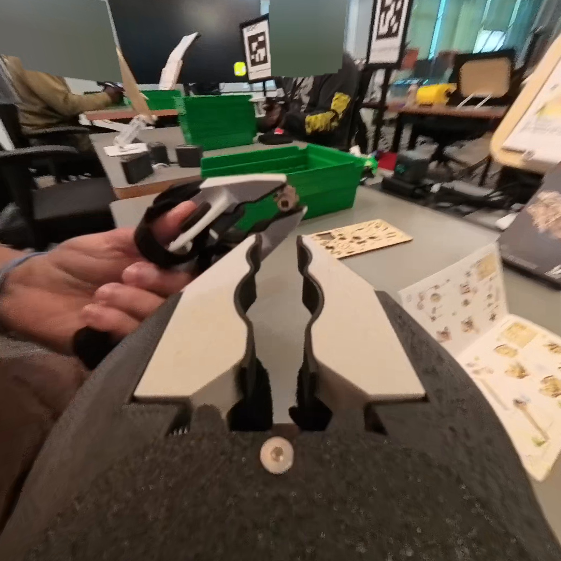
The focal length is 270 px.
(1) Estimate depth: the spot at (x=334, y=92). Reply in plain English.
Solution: About 118.1 cm from the camera.
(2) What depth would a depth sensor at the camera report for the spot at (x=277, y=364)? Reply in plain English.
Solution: The spot at (x=277, y=364) sits about 27.9 cm away.
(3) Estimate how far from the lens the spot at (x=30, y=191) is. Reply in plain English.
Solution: Maybe 88.5 cm.
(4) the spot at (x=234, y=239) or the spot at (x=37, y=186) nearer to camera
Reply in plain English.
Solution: The spot at (x=234, y=239) is nearer.
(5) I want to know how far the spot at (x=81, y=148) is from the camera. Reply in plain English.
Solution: 162.9 cm, roughly.
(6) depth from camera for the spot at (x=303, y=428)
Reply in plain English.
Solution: 23.0 cm or so.
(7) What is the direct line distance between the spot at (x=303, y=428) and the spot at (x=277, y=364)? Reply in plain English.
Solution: The distance is about 6.5 cm.
